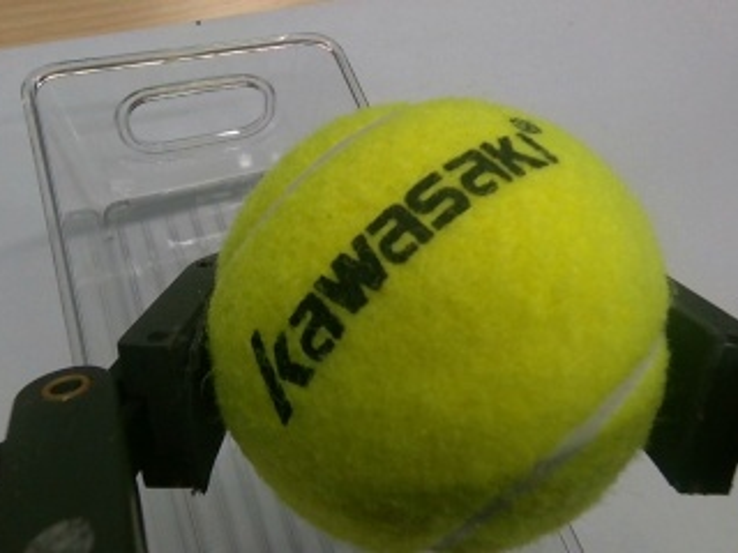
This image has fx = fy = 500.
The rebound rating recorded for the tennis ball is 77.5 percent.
How much extra distance from the camera does the surface at (496,91) have compared with the surface at (693,365)? Roughly is fine. 21 cm.
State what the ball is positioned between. The ball is between the two black jaws of the gripper.
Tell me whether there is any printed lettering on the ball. Yes, the ball has lettering printed on it.
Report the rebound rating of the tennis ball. 77.5 percent
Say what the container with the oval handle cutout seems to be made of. It seems to be made of clear plastic.
Tell me the distance from the camera to the yellow tennis ball at pixel (437,316). Roughly is fine. Depth: 5 cm.
